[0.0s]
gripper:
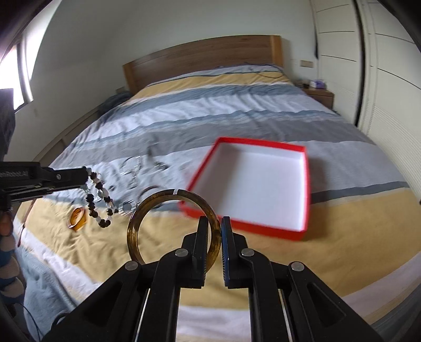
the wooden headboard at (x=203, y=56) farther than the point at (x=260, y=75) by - 22.4 centimeters
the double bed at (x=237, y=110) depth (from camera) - 61.6 centimeters
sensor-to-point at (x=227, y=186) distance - 32.2 centimeters
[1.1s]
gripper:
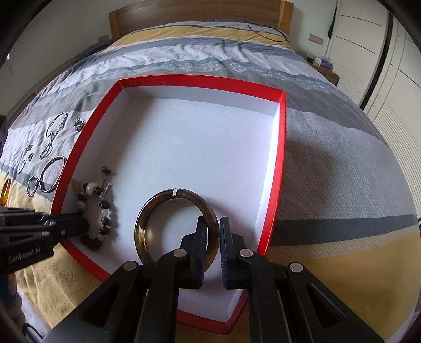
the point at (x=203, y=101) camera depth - 19.4 centimeters
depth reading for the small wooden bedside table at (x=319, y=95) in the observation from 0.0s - 122.2 centimeters
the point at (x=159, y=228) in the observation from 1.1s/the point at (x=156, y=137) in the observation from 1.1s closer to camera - the point at (x=159, y=228) in the observation from 1.1s
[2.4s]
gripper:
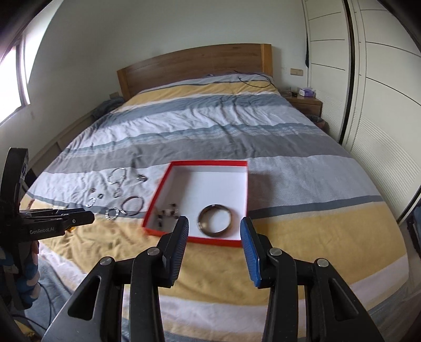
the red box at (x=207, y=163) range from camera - 41.5 centimeters
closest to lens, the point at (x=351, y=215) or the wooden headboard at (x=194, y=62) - the point at (x=351, y=215)
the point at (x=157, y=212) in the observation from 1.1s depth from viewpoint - 13.5 centimeters
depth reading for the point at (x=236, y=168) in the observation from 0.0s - 35.4 centimeters
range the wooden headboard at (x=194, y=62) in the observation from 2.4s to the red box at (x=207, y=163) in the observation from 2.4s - 161.0 centimeters
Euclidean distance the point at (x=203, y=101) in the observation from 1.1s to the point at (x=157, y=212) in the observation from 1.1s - 14.7 centimeters
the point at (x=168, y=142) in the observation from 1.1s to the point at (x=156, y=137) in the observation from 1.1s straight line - 1.9 centimeters
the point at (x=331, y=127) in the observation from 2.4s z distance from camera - 121.9 centimeters
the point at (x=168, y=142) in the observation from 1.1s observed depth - 17.1 centimeters
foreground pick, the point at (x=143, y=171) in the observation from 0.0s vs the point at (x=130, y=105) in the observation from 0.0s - the point at (x=143, y=171) in the observation from 0.0s
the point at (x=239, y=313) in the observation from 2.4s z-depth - 17.9 centimeters
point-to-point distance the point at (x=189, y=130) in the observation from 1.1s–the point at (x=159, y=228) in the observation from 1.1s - 10.9 centimeters
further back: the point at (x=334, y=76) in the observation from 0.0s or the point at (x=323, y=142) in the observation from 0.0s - the point at (x=334, y=76) in the observation from 0.0s
